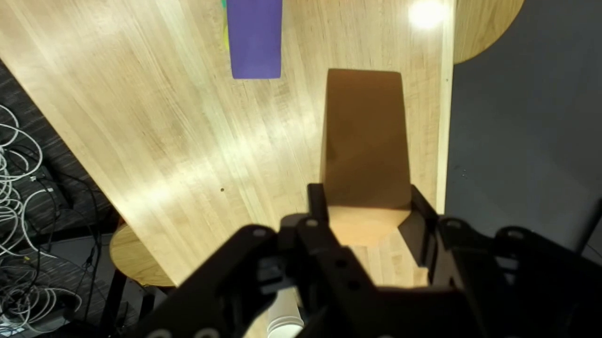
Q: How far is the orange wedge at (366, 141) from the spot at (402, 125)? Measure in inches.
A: Around 0.8 in, point to point.
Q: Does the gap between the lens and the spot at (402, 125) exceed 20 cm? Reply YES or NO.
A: NO
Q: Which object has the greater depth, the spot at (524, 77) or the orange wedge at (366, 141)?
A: the spot at (524, 77)
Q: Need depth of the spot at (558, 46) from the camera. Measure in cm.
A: It's 160.1 cm away.
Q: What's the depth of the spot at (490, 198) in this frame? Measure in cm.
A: 209.4 cm, roughly.
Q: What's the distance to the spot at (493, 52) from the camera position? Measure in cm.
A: About 155.0 cm.
